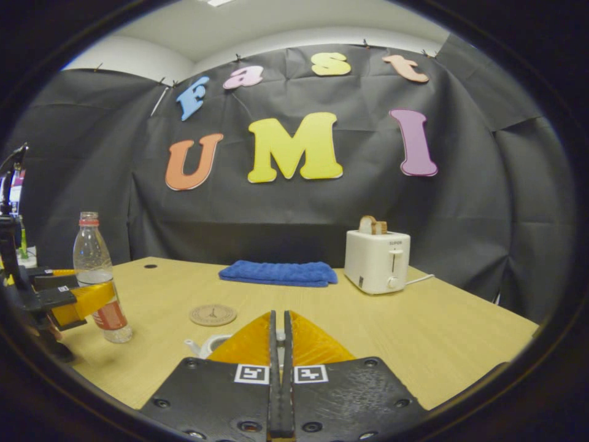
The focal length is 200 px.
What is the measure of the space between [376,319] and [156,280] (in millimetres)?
617

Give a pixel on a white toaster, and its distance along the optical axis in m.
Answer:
(377, 261), 0.420 m

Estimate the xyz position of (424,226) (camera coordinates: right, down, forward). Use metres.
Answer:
(0.465, 0.017, 0.592)

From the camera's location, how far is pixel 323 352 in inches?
3.17

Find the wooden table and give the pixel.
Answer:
(439,343)

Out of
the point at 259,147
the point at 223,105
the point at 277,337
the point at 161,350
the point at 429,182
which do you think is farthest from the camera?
the point at 223,105

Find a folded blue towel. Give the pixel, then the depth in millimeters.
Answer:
[278,274], 588 millimeters

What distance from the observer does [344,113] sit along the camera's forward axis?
0.666 meters

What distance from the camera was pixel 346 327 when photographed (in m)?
0.291

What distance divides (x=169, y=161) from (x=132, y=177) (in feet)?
1.012

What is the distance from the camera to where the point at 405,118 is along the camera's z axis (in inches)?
21.96

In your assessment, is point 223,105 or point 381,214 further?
point 223,105

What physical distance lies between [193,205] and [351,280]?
719 millimetres

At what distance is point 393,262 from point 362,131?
54.5 cm

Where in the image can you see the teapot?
(204, 350)

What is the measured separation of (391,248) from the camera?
1.348 ft

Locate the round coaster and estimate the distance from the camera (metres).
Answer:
(212,314), 0.315 metres

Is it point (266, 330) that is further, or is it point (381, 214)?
point (381, 214)

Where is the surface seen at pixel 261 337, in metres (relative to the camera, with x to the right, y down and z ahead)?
(-0.019, 0.079, 0.097)

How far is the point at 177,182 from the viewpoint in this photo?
820 mm

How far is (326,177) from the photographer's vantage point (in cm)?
67.6

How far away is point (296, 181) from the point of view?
706 mm
